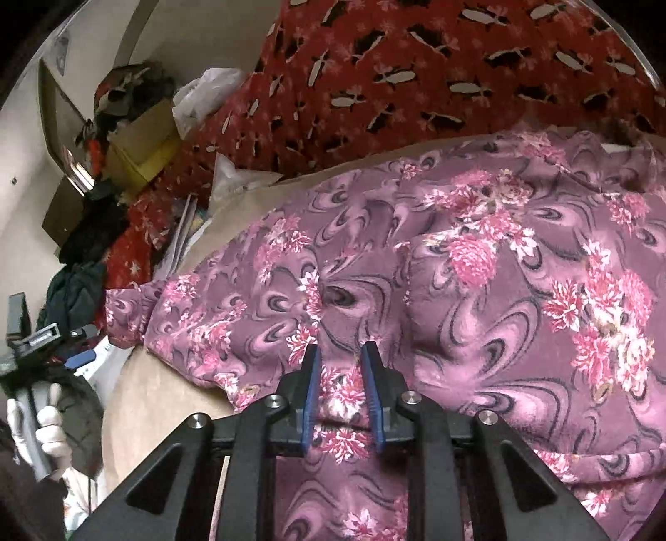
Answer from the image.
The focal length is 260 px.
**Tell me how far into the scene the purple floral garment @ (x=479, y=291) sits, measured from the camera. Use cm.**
The camera is 9.7 cm from the purple floral garment @ (x=479, y=291).

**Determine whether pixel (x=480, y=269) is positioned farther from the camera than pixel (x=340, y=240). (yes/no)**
No.

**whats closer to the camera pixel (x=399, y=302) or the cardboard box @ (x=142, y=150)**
It's pixel (x=399, y=302).

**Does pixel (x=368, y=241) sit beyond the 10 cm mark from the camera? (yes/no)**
Yes.

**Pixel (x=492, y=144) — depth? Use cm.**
Close to 13.8 cm.

